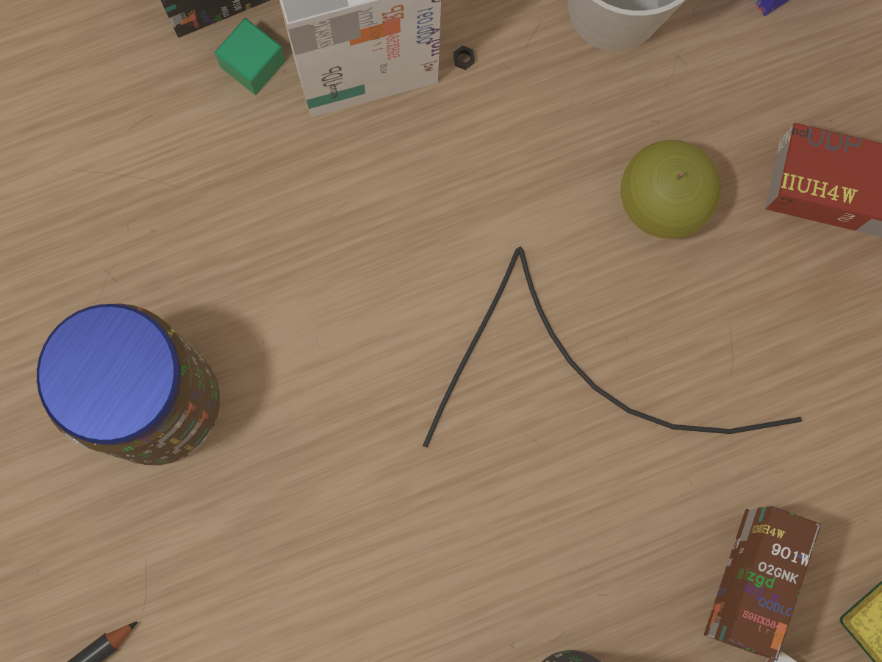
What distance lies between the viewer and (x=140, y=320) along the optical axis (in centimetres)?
77.2

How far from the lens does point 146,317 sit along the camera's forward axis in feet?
2.536

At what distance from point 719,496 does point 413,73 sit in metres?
0.329

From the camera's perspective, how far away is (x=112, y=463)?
907mm

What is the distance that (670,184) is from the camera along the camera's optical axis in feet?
2.890

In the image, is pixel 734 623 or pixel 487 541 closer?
pixel 734 623

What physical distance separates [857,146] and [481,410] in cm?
28.8

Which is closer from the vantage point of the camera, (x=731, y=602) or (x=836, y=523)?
(x=731, y=602)

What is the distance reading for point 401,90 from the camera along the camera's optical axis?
0.940m

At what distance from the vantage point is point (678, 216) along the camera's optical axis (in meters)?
0.886

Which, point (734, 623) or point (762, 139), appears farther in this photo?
point (762, 139)

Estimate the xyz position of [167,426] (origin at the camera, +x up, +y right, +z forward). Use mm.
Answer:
(-51, -148, 783)

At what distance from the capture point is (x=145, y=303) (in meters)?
0.923

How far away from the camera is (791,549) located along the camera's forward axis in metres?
0.835

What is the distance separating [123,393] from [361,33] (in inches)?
9.54

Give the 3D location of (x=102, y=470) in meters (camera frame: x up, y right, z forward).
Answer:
(-0.087, -0.212, 0.907)

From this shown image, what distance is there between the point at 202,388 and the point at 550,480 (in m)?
0.227

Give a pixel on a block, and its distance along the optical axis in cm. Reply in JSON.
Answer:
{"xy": [250, 56], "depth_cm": 91.7}
